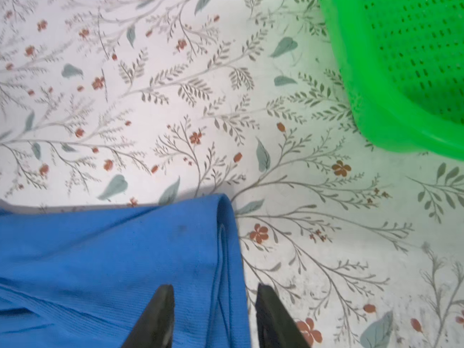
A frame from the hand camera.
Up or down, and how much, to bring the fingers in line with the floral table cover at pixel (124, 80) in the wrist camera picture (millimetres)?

Up: 43 mm.

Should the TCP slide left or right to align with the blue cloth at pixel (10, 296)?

Left.

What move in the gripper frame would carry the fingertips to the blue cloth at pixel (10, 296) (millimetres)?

Left: 181 mm, down: 108 mm and forward: 79 mm.

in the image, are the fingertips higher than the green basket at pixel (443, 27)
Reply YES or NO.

NO.

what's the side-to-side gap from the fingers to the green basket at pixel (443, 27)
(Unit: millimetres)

Right: 217 mm.

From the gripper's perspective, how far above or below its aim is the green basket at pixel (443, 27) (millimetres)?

Up: 94 mm.

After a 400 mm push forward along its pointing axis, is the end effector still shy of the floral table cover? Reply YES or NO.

NO.

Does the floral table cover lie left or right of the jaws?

Left.

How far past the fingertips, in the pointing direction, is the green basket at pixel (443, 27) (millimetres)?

189 mm.

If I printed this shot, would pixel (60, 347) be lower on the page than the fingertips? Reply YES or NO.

YES.

